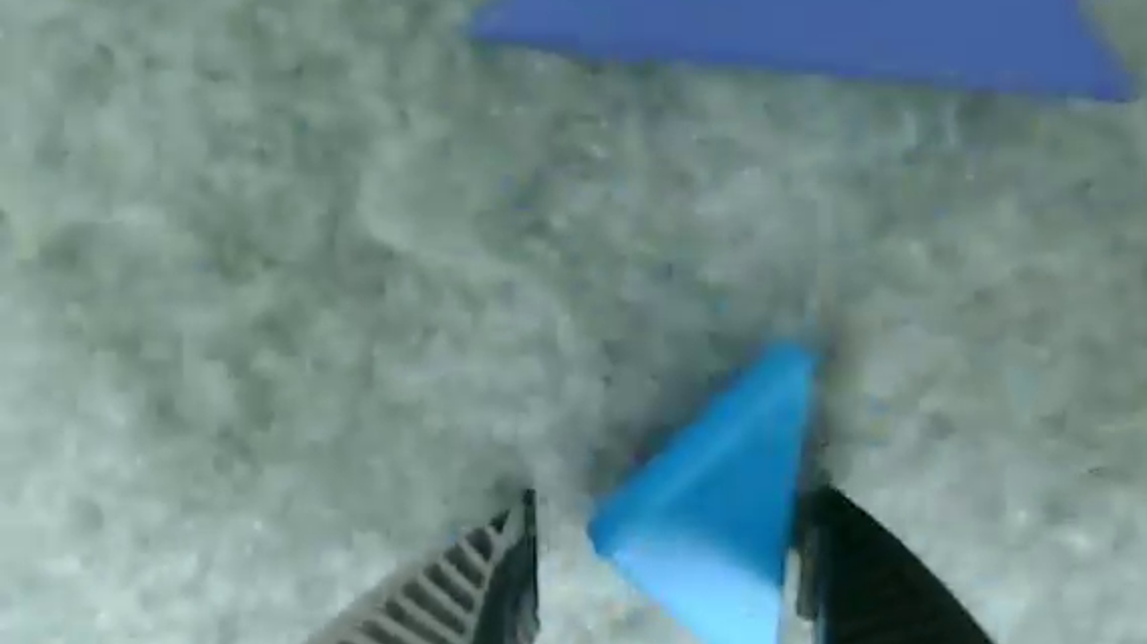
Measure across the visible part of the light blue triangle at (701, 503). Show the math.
True span ≈ 2.2 cm
Opposite edges: (615, 491), (794, 517)
Apparent span = √((794 − 615)² + (517 − 491)²) = 181 px
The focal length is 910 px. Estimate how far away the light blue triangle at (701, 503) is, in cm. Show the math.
Distance = focal length × true span / apparent span = 910 × 2.2 / 181 = 11.1 cm
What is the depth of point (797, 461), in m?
0.107
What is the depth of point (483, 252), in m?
0.100
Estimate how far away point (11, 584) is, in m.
0.111
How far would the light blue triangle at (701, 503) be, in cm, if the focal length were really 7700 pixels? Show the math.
Distance = focal length × true span / apparent span = 7700 × 2.2 / 181 = 93.6 cm
